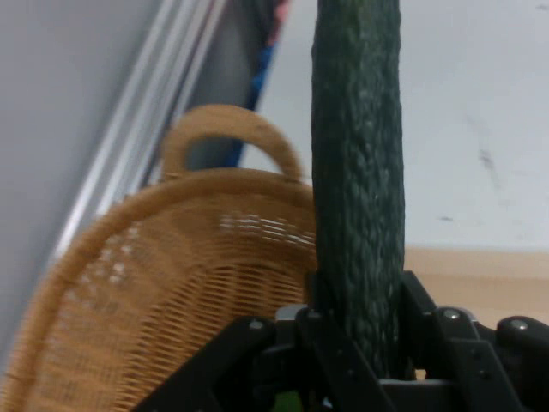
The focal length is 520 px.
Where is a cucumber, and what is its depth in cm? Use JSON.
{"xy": [358, 172], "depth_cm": 14.5}
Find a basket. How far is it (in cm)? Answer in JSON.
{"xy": [163, 283], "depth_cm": 38.0}
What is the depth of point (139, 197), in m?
0.361
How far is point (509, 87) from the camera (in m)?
0.432
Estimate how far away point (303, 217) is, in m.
0.364
